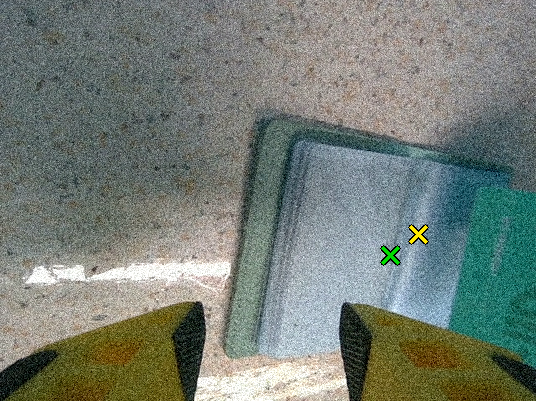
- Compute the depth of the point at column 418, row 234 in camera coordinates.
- 15.9 cm
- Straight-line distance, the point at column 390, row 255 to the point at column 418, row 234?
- 1.8 cm
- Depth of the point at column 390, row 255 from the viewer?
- 15.6 cm
